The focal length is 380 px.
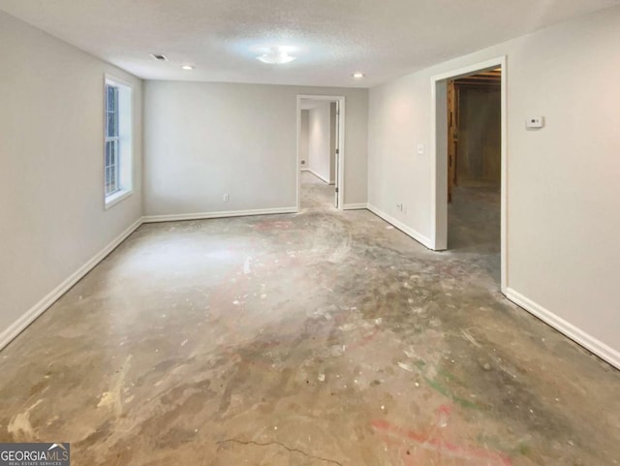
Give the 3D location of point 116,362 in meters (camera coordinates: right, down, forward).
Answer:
(-1.20, 0.81, 2.35)

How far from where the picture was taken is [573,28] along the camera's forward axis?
2617 millimetres

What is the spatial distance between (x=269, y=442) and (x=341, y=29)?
2.97 meters

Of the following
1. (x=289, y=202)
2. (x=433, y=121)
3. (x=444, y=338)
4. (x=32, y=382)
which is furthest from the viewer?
(x=289, y=202)

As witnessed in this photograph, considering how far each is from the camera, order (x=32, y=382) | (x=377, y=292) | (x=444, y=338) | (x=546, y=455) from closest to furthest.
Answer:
(x=546, y=455) → (x=32, y=382) → (x=444, y=338) → (x=377, y=292)

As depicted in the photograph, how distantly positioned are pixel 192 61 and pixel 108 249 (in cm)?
246

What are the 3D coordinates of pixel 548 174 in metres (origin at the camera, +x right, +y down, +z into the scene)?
(1.83, -0.45, 2.89)

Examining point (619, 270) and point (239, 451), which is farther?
point (619, 270)

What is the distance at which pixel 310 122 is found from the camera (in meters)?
13.7

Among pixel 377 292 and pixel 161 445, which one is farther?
pixel 377 292

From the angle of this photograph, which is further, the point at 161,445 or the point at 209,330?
the point at 209,330

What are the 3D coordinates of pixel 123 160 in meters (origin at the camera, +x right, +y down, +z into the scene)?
(-2.77, -1.08, 5.60)

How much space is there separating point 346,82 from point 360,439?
5566 mm

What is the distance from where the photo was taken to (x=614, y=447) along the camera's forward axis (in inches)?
67.6

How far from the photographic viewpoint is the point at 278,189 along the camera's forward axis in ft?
22.6

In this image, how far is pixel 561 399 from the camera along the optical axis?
2041 millimetres

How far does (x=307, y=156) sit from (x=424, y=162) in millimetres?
10067

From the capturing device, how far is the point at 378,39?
3.36m

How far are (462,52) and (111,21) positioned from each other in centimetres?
321

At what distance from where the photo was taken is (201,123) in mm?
6293

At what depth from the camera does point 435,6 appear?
252 cm

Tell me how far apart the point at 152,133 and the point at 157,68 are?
4.71 ft

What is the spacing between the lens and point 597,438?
1769mm
